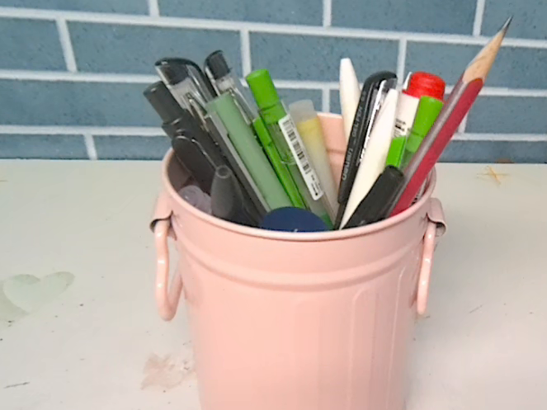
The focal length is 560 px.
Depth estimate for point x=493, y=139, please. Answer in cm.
48.3
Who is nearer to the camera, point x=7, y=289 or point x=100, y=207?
point x=7, y=289
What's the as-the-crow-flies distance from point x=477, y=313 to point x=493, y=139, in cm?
22.6
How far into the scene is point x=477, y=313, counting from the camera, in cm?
30.7
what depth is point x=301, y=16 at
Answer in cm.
45.1
